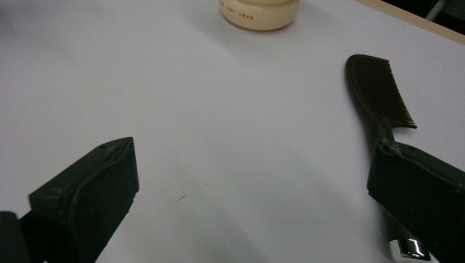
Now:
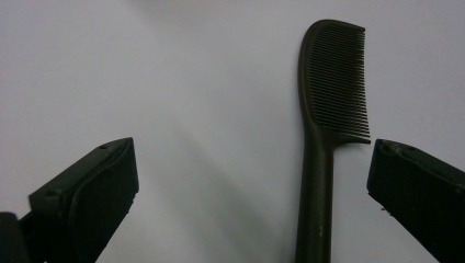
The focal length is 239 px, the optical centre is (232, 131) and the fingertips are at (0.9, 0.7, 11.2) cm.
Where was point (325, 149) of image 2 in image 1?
[384, 127]
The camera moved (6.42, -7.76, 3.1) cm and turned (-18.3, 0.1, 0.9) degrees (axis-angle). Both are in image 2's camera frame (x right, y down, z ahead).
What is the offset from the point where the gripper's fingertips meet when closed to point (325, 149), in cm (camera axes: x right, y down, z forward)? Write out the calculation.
Match in image 1: (384, 127)
Lens distortion: small
Without the rotation = (384, 127) rotated by (18.3, -0.1, -0.9) degrees = (392, 45)
Shift in y = 45 - 149 = -104 px
Pixels from centre = 45 - 131 = -86 px
Depth = (focal length · move down - pixels from centre · move ahead) / shift = (239 · (-7.76) - (-86) · 3.1) / (-104) = (-1854.64 - (-266.6)) / (-104) = -1588.04 / (-104) = 15.3 cm
Right of the camera = (x - centre x) · depth / focal length = (325 - 232) · 15.3 / 239 = 6.0 cm
Down from the camera = (y - centre y) · depth / focal length = (149 - 131) · 15.3 / 239 = 1.2 cm
Offset = (right, down, depth) - fingertips = (6.0, 1.2, 15.3) - (0.9, 0.7, 11.2) = (5.1, 0.5, 4.1) cm
Between the fingers? no
